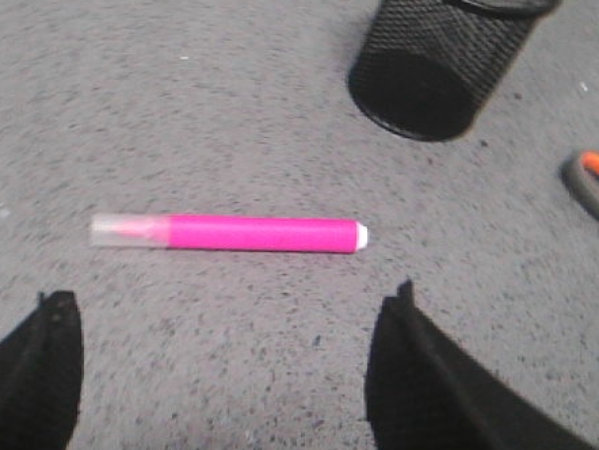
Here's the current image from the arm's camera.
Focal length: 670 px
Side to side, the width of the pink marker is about 1.6 cm.
